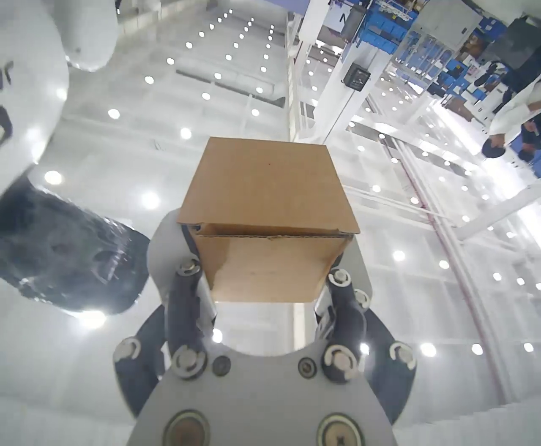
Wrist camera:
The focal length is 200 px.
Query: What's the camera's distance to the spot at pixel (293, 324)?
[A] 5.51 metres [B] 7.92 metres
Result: A
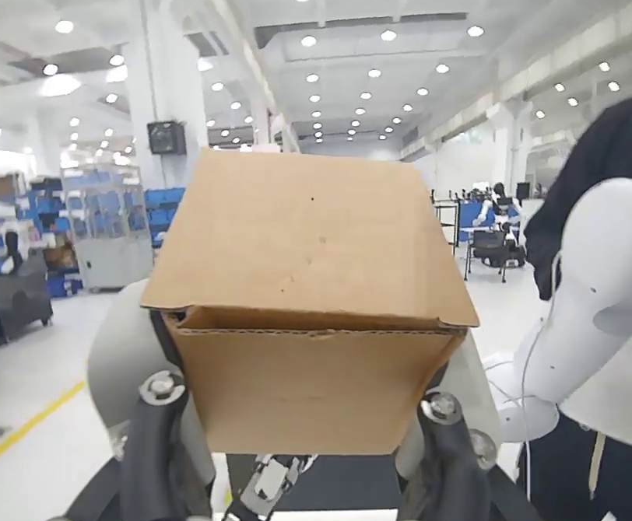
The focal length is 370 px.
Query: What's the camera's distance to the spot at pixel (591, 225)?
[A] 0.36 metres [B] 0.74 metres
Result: A
